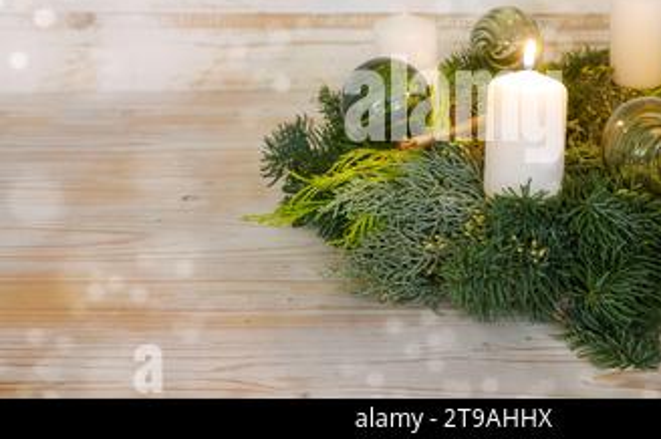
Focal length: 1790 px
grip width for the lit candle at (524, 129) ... 0.2 ft.
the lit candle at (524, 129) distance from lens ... 4.2 ft.
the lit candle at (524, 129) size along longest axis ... 0.4 ft.
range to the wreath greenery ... 4.1 ft.
